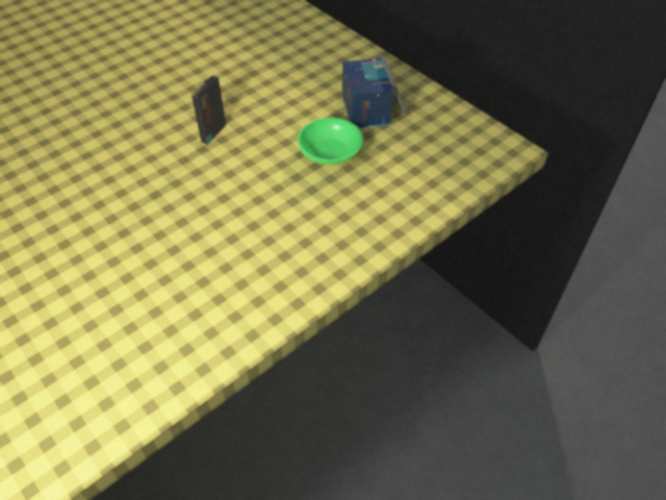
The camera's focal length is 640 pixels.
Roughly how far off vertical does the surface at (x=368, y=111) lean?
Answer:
0°
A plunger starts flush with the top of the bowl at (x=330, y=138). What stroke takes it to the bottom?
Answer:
2 centimetres
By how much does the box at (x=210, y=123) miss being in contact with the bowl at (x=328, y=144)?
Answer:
12 centimetres
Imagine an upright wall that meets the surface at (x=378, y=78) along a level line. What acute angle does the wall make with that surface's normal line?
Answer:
0°
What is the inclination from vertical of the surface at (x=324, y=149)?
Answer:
90°
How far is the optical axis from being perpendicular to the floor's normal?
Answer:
51°
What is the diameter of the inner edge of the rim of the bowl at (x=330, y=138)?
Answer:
8 centimetres
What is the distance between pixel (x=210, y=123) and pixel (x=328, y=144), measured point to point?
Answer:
17 centimetres
